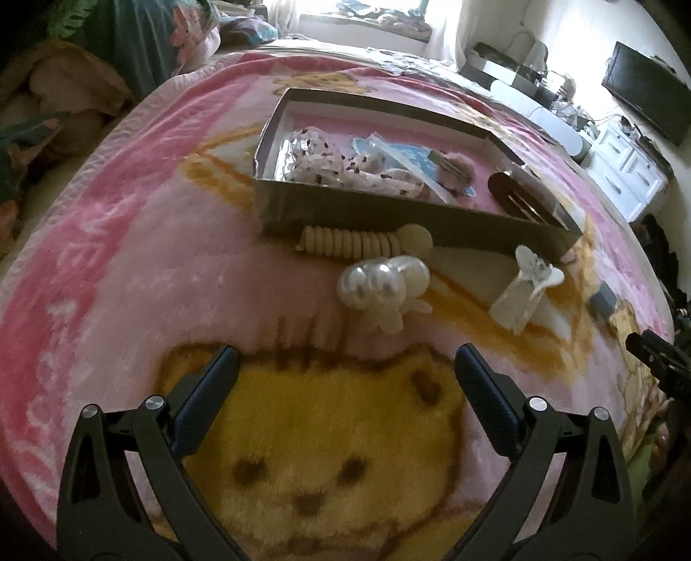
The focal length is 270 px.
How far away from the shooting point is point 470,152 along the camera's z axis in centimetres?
32.0

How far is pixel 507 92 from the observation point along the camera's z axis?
5.001ft

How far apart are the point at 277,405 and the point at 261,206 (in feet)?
0.345

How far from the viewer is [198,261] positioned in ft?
0.457

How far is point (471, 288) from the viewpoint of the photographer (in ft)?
0.535

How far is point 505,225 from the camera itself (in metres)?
0.166

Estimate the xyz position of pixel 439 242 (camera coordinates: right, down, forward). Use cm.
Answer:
(6.6, -2.3, 17.7)

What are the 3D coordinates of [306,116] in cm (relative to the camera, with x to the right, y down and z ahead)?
(-4.7, -19.5, 28.4)

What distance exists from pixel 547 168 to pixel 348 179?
526 millimetres

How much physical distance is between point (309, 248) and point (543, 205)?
0.756 ft

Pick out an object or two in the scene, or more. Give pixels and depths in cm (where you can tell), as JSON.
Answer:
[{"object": "ribbed cream spiral tie", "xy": [358, 241]}, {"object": "plush pink bear blanket", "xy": [129, 267], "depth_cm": 12.6}, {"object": "shallow cardboard tray", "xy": [388, 211], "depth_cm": 14.9}]

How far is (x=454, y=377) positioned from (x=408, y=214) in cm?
9.5

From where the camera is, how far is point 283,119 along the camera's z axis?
0.788 ft

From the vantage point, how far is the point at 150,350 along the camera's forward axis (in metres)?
0.101

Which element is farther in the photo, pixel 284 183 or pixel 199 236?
pixel 199 236

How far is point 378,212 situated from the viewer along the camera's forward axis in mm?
149

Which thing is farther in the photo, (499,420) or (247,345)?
(247,345)

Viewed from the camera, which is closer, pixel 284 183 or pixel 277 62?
pixel 284 183
